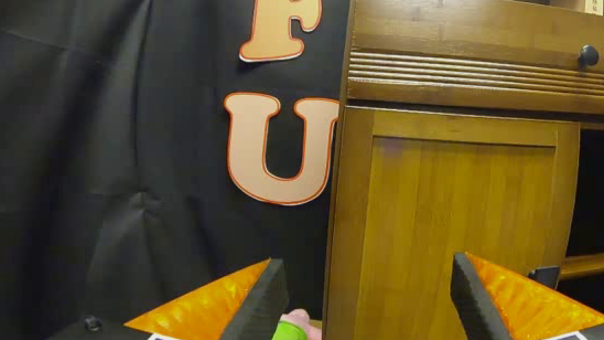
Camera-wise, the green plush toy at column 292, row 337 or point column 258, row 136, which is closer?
The green plush toy at column 292, row 337
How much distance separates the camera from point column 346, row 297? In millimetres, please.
360 millimetres
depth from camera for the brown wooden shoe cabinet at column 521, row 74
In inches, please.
11.9 inches
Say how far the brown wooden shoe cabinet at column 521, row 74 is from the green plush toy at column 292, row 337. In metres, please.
0.660 metres
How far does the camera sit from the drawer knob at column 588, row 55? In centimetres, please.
27.0 centimetres
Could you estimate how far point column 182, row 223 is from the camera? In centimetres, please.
93.4 centimetres
